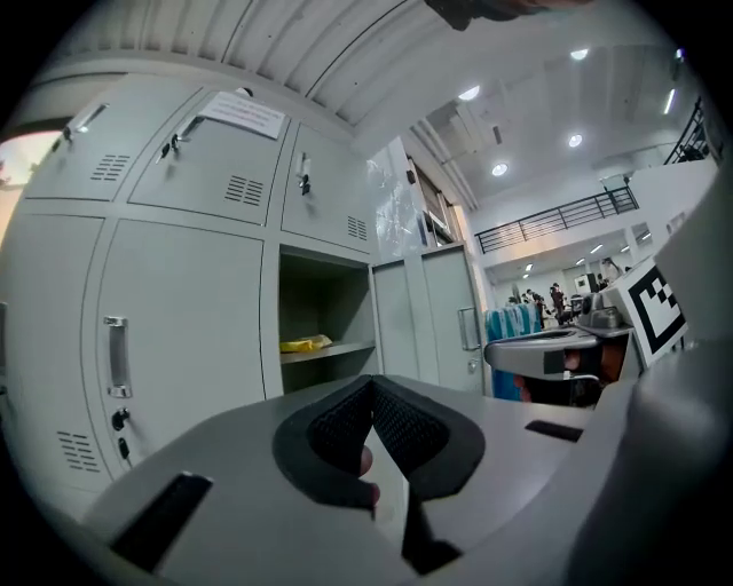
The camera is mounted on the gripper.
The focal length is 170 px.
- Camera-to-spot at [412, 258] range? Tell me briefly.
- Roughly 16.2 in from the viewpoint.
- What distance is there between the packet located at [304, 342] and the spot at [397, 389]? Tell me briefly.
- Around 11.4 in.
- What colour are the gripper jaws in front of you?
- Black
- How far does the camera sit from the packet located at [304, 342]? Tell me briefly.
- 13.0 in from the camera.
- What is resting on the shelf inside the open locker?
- A yellow packet is resting on the shelf inside the open locker.
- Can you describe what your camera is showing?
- A fisheye view over a gripper shows a bank of metal lockers with one compartment open, beside a bright, high-ceilinged room with an upper railing and equipment in the background.
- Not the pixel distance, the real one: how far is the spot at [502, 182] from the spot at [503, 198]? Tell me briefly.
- I'd say 23.9 in.
